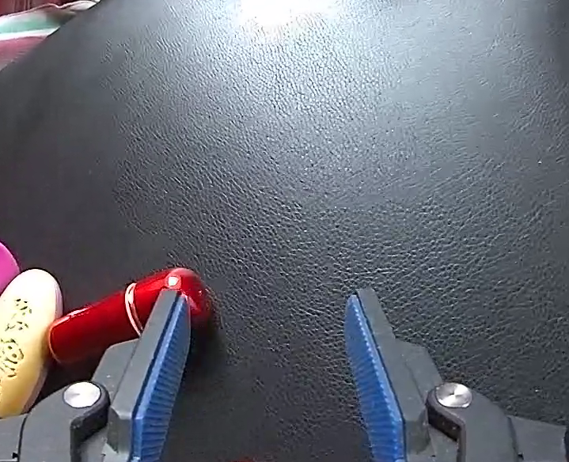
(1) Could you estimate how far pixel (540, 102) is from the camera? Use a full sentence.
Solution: Measured from the camera, pixel (540, 102) is 7.1in away.
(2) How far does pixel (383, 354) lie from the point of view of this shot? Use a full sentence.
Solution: Looking through the camera, pixel (383, 354) is about 3.7in away.
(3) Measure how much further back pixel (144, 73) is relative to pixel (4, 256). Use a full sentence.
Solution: The extra depth of pixel (144, 73) over pixel (4, 256) is 1.6in.
